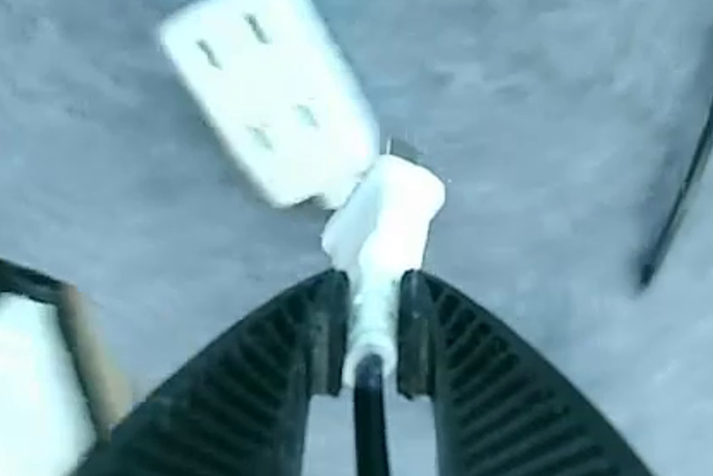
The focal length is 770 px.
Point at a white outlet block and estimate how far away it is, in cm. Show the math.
Position in the image: (253, 50)
Endpoints: (216, 132), (343, 60)
Size in the image = √((343 − 216)² + (132 − 60)²) = 146 px
Real size ≈ 3.2 cm
Depth = focal length × real size / size in the image = 770 × 3.2 / 146 = 16.9 cm
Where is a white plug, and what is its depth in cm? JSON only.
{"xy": [375, 239], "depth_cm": 13.8}
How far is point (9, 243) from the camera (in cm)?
20.4
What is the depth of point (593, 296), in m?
0.205
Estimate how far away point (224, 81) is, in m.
0.167
